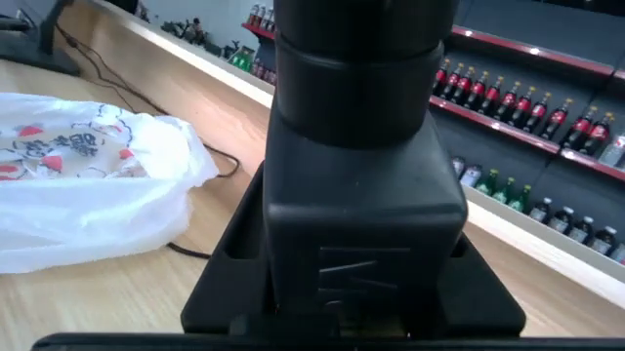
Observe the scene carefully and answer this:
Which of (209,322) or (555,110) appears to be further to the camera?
(555,110)

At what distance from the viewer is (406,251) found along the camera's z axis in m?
0.062

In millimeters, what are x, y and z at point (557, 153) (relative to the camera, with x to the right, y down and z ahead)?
(1112, -99, 1421)

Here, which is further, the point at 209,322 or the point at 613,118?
the point at 613,118

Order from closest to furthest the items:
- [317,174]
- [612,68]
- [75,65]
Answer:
[317,174], [75,65], [612,68]

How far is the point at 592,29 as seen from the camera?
1.442m

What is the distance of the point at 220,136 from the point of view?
0.646m

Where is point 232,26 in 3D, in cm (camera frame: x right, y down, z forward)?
(-62.7, -121.0, 257.9)

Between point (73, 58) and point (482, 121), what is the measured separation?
63.49 inches

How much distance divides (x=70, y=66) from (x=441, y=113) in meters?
1.613

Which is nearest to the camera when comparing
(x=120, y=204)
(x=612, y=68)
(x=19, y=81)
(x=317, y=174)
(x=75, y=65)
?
(x=317, y=174)

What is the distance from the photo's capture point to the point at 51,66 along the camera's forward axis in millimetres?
691

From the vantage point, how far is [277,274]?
0.222 feet

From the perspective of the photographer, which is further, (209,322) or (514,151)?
(514,151)

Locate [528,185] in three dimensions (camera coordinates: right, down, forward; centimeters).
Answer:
(104.2, 4.9, 150.6)

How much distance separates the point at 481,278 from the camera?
76 mm

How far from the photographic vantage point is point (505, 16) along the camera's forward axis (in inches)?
64.72

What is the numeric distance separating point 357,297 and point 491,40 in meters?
1.825

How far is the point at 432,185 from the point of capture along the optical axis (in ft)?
0.201

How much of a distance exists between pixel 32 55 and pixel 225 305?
910 mm

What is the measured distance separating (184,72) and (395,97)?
2.421 ft

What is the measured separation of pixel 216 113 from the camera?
65.1 cm

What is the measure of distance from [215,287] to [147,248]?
0.260 meters
